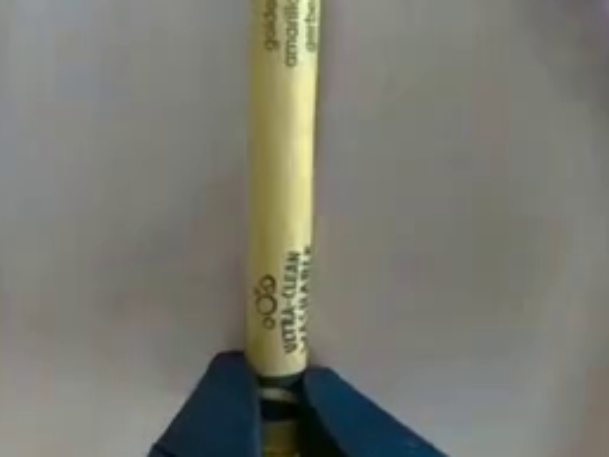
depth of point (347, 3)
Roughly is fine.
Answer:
10 centimeters.
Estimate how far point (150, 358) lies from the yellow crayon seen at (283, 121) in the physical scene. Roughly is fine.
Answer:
4 centimeters.
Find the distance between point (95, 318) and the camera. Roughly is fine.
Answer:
11 centimeters.
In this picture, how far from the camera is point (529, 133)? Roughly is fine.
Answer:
10 centimeters.
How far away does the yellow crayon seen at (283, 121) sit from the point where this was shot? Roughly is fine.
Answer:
10 centimeters.
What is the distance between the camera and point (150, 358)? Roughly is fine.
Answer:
11 centimeters.
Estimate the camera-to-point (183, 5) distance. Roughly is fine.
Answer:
10 centimeters.
